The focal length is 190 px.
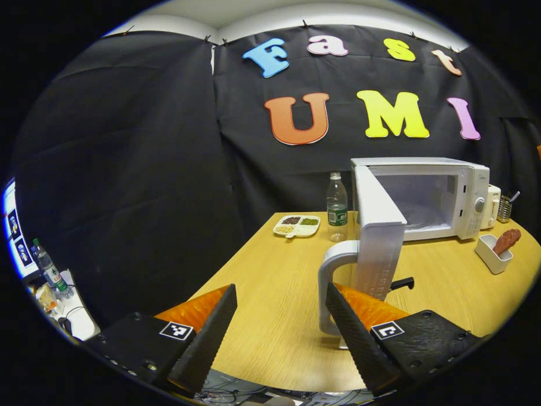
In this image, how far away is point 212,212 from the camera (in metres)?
0.816

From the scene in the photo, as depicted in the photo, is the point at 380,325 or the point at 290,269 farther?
the point at 290,269

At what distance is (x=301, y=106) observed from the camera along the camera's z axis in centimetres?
74.0

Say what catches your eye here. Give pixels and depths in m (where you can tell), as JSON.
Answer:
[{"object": "divided snack tray", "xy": [296, 225], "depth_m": 0.612}, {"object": "water bottle", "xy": [337, 208]}]

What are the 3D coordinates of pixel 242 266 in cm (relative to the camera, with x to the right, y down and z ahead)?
(-7.2, 17.9, 43.1)

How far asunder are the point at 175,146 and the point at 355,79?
0.905 m

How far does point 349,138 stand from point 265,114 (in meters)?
0.412

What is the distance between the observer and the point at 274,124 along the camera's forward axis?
787 mm

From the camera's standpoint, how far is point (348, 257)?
126 mm

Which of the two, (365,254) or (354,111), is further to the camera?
(354,111)

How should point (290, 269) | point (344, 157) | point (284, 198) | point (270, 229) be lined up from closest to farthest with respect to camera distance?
point (290, 269) < point (270, 229) < point (344, 157) < point (284, 198)

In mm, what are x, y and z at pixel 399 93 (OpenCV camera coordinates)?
(609, -623, 582)

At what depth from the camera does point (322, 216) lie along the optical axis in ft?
2.282

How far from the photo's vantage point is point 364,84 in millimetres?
629

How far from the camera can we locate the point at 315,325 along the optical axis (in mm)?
226

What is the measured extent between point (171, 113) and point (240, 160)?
0.430 m

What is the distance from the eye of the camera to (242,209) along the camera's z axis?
909mm

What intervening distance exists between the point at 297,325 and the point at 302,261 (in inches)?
7.97
